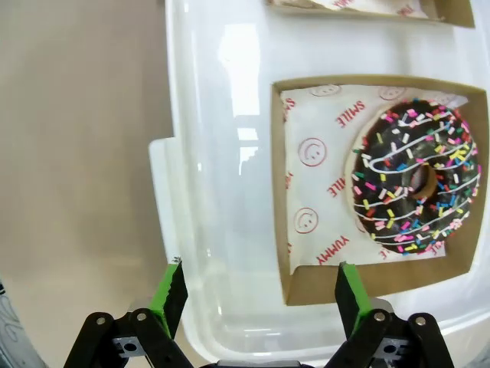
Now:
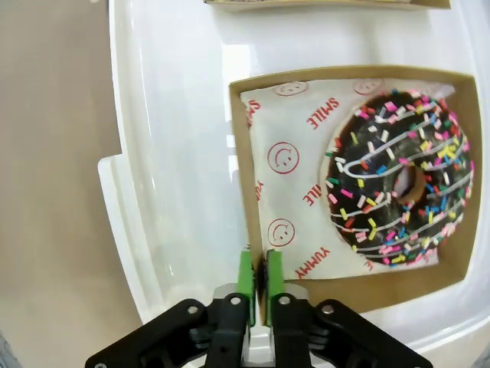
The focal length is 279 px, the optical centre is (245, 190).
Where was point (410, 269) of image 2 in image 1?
[420, 259]
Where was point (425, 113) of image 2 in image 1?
[441, 120]
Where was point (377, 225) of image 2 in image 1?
[395, 216]
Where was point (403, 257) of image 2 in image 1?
[415, 246]
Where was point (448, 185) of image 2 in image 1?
[457, 184]
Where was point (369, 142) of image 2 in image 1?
[392, 143]
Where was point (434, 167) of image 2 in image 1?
[446, 168]
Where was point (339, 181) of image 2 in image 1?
[364, 175]
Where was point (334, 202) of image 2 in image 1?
[359, 193]
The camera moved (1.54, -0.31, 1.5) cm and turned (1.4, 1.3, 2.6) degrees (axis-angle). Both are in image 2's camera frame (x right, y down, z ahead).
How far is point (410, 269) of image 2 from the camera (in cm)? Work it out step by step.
Match in image 1: (420, 259)
Lens distortion: too large to triangulate
Estimated depth ≈ 15.8 cm
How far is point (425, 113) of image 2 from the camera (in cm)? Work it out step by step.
Match in image 1: (441, 120)
Lens distortion: too large to triangulate
Estimated depth ≈ 11.1 cm
